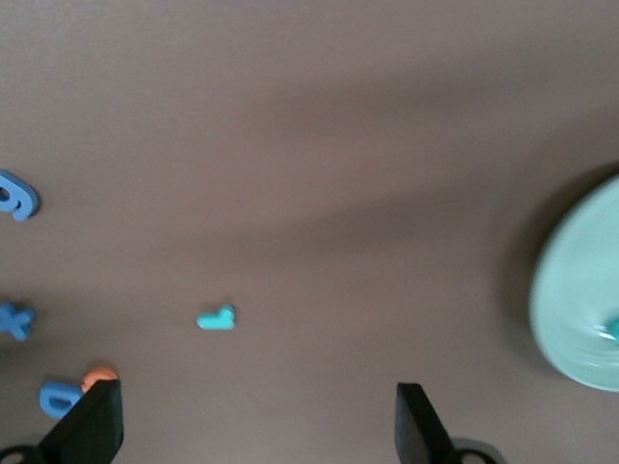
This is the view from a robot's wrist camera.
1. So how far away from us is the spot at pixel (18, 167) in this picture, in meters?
0.302
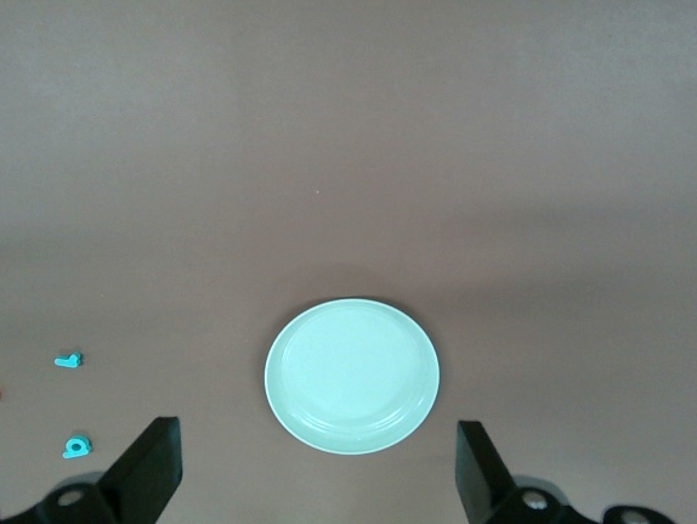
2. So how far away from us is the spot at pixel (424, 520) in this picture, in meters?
0.622
